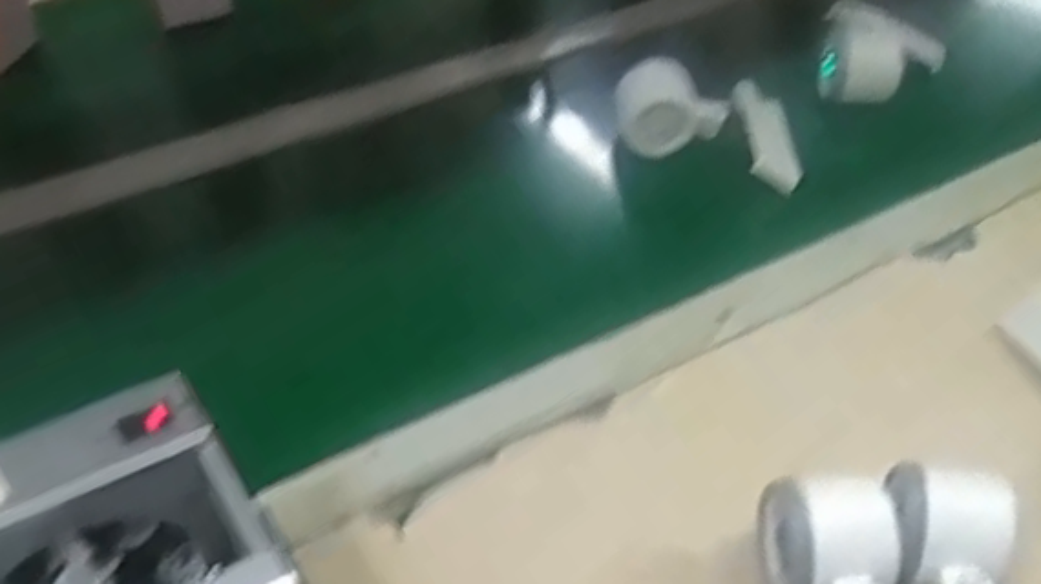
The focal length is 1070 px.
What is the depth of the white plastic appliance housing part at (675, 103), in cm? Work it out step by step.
Edge pixels: (616, 108), (729, 109)
Actual size ~ 8.5 cm
Apparent size = sqrt((729 - 616)**2 + (109 - 108)**2) = 113 px
Depth = focal length * actual size / apparent size = 1070 * 8.5 / 113 = 80.5 cm
